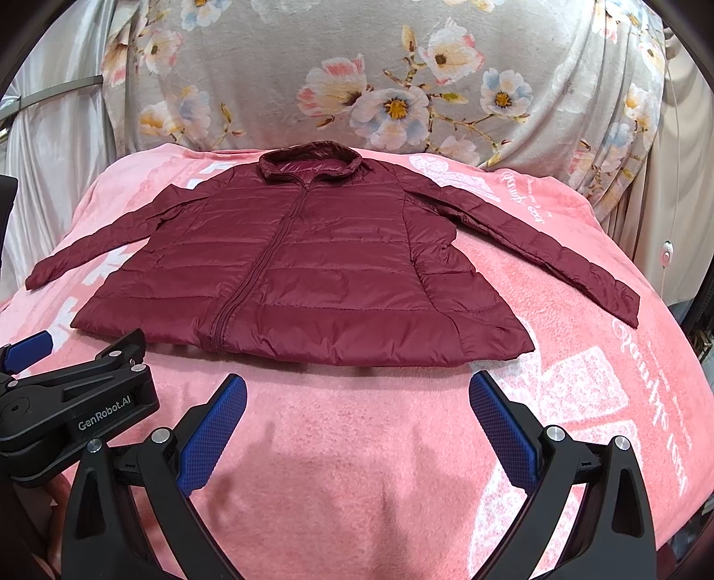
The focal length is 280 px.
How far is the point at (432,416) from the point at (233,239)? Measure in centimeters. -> around 33.7 cm
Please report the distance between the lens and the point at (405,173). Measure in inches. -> around 21.7 in
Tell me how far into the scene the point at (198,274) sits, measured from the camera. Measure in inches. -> around 11.5 in
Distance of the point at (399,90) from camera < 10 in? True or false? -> false
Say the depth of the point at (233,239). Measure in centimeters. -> around 36.1 cm
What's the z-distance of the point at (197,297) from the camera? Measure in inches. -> around 10.3 in
